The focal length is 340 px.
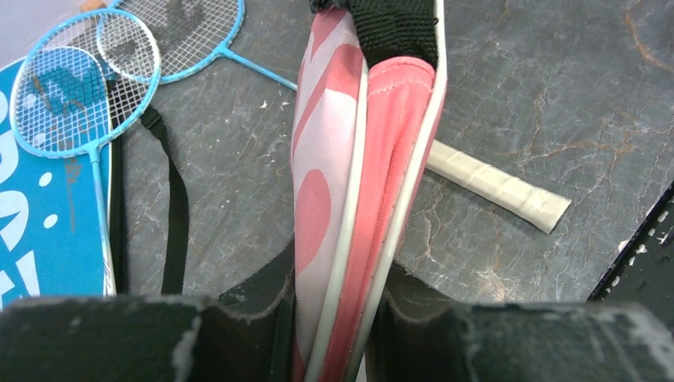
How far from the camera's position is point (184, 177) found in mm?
368

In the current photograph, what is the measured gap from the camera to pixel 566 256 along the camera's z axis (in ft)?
0.88

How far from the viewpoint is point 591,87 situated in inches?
12.61

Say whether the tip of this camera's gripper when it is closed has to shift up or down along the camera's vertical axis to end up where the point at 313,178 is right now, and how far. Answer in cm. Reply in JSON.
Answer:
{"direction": "up", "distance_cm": 2.2}

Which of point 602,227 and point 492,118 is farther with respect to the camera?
point 492,118

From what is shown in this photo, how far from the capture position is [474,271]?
0.28 meters

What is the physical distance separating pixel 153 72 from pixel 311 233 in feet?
1.41

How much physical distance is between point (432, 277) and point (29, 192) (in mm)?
449

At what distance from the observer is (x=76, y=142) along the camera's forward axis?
1.290 ft

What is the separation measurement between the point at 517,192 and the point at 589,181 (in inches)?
2.91

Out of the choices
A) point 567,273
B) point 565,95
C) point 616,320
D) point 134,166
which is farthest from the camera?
point 134,166

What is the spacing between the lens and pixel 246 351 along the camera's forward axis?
0.05m

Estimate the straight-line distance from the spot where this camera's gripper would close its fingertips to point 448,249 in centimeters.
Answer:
16.8

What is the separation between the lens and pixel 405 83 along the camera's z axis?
0.291ft

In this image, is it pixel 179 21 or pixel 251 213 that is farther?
pixel 179 21

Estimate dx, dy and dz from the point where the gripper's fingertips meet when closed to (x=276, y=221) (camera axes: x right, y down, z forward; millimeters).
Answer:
(-61, 9, 178)

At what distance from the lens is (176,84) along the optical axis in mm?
428

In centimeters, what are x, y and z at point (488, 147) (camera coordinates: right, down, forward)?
(13.5, -4.1, 31.7)

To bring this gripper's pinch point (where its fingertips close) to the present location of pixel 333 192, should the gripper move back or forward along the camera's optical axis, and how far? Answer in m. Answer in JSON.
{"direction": "back", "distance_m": 0.057}

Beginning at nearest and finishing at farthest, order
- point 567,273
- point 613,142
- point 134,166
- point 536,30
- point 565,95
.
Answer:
point 567,273, point 613,142, point 565,95, point 536,30, point 134,166

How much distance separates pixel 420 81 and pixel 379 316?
5.8 centimetres

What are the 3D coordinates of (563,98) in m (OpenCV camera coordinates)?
(0.208, -0.088, 0.321)

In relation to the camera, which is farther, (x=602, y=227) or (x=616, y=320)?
(x=602, y=227)

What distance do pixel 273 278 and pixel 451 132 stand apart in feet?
0.92

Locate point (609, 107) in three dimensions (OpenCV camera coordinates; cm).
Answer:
(24.3, -7.7, 31.0)

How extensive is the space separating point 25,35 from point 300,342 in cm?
66.7

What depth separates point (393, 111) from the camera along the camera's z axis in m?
0.09
